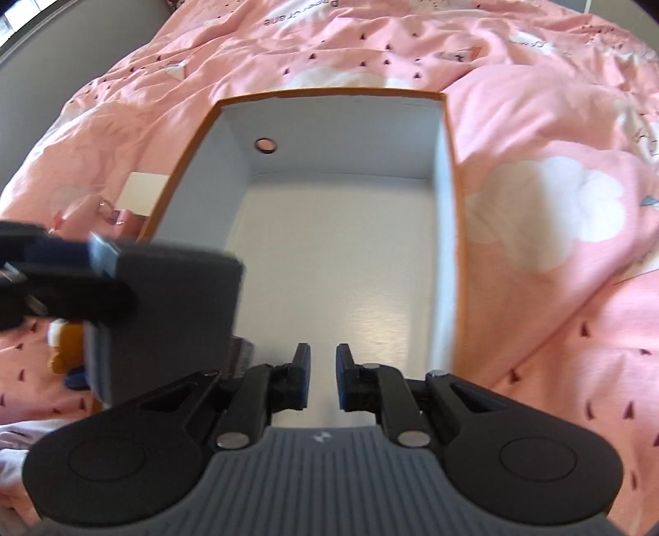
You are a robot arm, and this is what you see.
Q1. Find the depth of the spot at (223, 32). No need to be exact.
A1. About 16in from the camera.

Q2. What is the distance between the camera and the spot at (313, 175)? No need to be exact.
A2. I'd say 12in.

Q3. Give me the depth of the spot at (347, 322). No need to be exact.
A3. Depth: 10in.

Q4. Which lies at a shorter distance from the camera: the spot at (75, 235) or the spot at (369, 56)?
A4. That's the spot at (75, 235).

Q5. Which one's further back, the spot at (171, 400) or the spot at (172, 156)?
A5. The more distant is the spot at (172, 156).

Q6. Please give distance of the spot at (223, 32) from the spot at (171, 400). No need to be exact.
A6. The distance is about 23in.

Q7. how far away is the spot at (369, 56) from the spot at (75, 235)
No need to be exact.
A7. They're about 16in apart.

